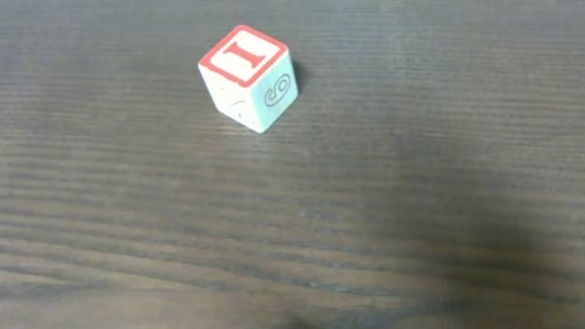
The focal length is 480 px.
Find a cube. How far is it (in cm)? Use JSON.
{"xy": [248, 73], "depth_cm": 20.5}
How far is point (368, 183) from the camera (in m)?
0.211
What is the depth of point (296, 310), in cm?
18.6
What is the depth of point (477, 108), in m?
0.226
